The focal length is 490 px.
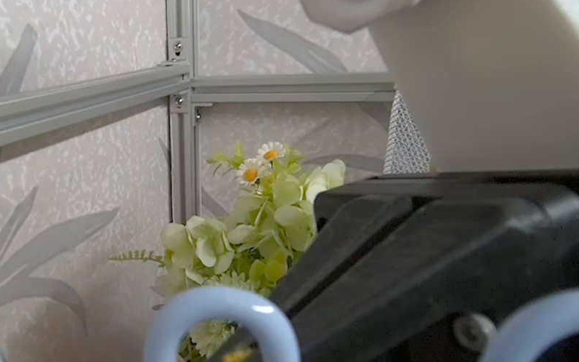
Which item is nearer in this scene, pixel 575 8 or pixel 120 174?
pixel 575 8

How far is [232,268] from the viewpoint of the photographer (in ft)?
1.16

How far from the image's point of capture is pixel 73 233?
482 millimetres

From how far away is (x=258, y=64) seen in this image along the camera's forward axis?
67.3cm

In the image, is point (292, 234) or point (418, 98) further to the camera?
point (292, 234)

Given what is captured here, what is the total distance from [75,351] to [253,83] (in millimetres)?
382

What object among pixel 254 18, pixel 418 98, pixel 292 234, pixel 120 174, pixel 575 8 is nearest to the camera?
pixel 575 8

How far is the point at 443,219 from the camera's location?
112 mm

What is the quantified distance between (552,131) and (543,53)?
0.059 feet

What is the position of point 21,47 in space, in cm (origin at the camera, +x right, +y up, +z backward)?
(-23.0, 11.1, -39.3)

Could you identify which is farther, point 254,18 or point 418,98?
point 254,18

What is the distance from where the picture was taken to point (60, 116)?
0.39 meters

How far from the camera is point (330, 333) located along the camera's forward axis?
9.6cm

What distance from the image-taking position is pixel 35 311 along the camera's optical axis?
1.393ft

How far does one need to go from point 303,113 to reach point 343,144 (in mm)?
61

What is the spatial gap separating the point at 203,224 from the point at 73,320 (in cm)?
23.8

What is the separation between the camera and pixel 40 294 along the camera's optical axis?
16.94 inches

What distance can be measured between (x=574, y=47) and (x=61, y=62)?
17.22 inches

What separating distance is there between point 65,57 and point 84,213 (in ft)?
0.50

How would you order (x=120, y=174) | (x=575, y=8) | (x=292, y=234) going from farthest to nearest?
(x=120, y=174)
(x=292, y=234)
(x=575, y=8)

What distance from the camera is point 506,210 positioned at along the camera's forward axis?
0.11 meters

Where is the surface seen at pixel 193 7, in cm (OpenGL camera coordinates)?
(-13.0, 21.1, -66.2)

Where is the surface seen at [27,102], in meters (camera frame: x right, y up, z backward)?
(-0.200, 0.059, -0.348)
